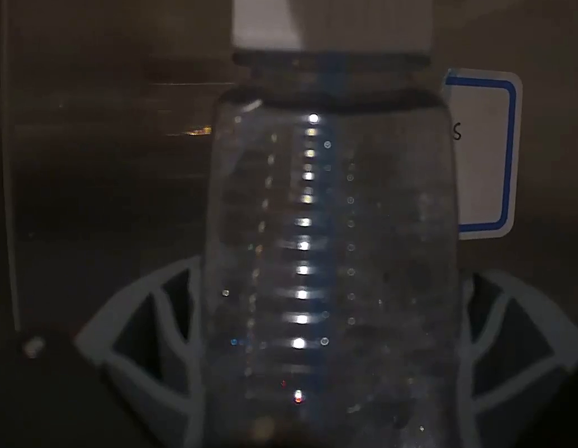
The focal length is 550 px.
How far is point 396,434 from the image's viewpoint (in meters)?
0.092

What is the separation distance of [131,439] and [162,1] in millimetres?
111

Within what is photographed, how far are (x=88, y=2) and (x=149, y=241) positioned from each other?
2.62 inches

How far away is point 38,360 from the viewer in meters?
0.084

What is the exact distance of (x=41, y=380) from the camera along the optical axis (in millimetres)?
80

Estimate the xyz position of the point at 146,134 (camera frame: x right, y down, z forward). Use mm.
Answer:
(-39, -23, 148)

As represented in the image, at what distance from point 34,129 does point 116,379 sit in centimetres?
8.2

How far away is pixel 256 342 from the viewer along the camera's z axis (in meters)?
0.089

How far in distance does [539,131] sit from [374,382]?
0.138 metres

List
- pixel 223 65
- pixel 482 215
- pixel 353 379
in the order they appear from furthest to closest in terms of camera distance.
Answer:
pixel 482 215 > pixel 223 65 > pixel 353 379

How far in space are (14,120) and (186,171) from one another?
0.046m

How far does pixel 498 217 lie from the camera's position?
19.1 cm

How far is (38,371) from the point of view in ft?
0.267

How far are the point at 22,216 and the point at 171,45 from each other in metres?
0.059

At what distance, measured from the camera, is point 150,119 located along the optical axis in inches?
5.79

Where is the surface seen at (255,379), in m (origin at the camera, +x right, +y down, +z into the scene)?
(-0.005, 0.025, 0.090)

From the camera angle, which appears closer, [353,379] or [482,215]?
[353,379]

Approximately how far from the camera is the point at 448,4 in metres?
0.165

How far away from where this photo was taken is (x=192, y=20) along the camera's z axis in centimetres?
14.3

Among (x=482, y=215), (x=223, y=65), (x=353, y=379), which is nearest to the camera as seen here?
(x=353, y=379)

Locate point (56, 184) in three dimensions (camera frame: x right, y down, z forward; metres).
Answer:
(-0.061, -0.009, 0.144)
